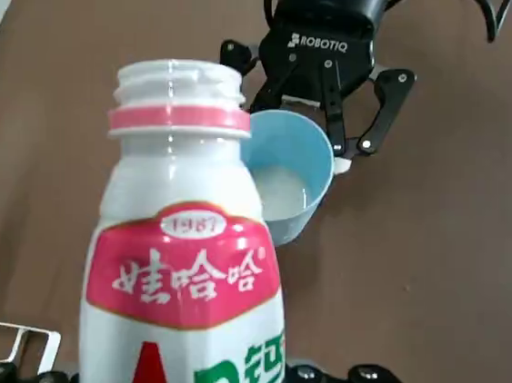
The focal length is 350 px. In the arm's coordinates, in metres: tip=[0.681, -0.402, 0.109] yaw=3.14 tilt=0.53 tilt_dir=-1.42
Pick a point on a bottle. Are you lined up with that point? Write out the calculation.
Bottle: pixel (182, 299)
Spot straight below the gripper: (204, 336)
Error right in the image ≈ 0.008 m, ignoring height (the point only appears left of the landing spot because of the viewpoint)
Error up in the image ≈ 0.001 m
Image right, in the arm's axes = (cos(yaw), sin(yaw)) = (cos(3.14), sin(3.14)) = (-1.000, 0.002)
Image up, in the arm's axes = (-sin(yaw), cos(yaw)) = (-0.002, -1.000)
Move = error right × image right + error up × image up = 0.008 × (-1.000, 0.002) + 0.001 × (-0.002, -1.000) = (-0.008, -0.001) m
New position = tip + move = (0.681, -0.402) + (-0.008, -0.001) = (0.673, -0.403) m
Length of the move = √((-0.008)² + (-0.001)²) = 0.008 m
Lined up (within 0.02 m)? 0.008 < 0.02, so yes
